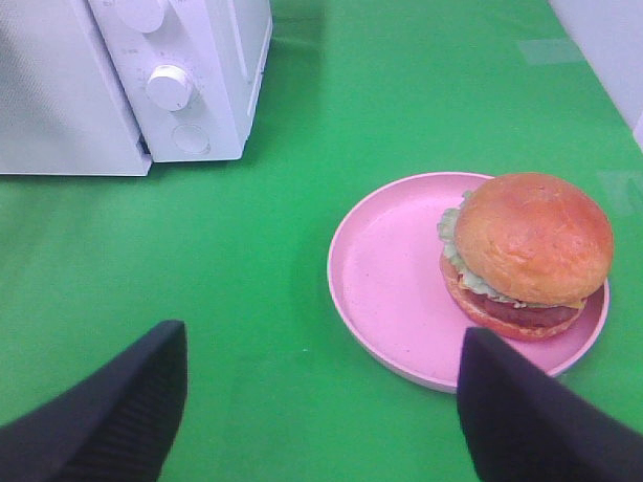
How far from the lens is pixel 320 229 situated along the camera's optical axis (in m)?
0.479

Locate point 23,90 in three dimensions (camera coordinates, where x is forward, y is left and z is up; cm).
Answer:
(47.4, 26.7, 13.5)

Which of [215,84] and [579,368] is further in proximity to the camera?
[215,84]

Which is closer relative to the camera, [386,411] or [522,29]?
[386,411]

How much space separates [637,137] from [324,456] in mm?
452

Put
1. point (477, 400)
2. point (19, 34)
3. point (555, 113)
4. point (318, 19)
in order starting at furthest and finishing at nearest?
point (318, 19) > point (555, 113) > point (19, 34) > point (477, 400)

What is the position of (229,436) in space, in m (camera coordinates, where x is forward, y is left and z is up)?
(0.362, 0.062, -0.132)

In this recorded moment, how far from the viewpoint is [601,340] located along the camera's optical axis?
0.388 m

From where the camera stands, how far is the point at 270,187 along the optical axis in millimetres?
521

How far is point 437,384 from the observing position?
35.3 cm

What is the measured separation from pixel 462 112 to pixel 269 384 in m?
0.370

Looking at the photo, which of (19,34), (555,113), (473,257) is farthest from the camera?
(555,113)

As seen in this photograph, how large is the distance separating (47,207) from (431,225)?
374 millimetres

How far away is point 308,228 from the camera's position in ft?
1.577

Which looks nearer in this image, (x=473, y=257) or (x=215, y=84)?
(x=473, y=257)

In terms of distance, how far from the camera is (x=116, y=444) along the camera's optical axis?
0.078 metres

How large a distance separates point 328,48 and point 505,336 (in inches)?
18.32

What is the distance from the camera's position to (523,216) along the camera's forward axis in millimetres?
339

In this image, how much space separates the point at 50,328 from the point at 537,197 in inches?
15.06

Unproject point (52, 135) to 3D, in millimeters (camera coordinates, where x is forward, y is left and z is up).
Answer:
(512, 260, 102)

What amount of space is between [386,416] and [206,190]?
0.285 metres

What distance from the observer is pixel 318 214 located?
492mm

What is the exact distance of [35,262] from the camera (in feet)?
1.569
